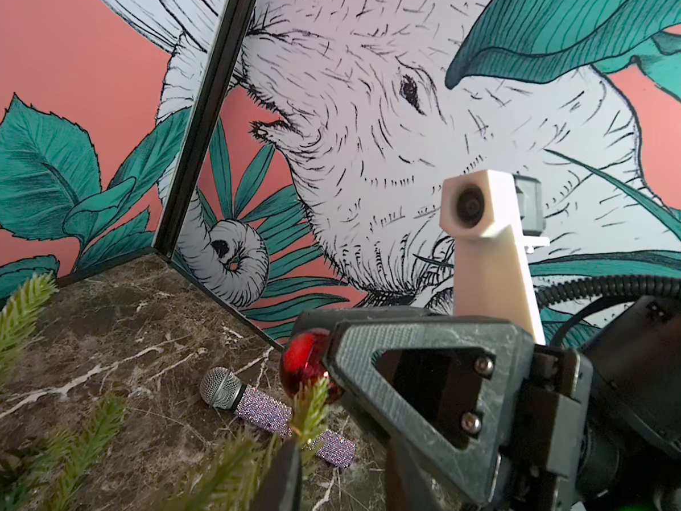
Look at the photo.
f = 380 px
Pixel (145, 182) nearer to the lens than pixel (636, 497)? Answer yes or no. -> No
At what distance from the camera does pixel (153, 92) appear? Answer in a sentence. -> From the lens, pixel (153, 92) is about 23.1 inches away.
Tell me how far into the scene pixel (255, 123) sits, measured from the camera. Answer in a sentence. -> From the viewpoint of this photo, pixel (255, 123) is 26.6 inches away.
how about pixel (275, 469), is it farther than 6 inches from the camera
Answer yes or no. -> No
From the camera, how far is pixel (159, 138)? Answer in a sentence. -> In camera coordinates, pixel (159, 138) has a depth of 25.6 inches.
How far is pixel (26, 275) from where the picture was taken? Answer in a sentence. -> Relative to the camera, pixel (26, 275) sits at a depth of 22.4 inches.
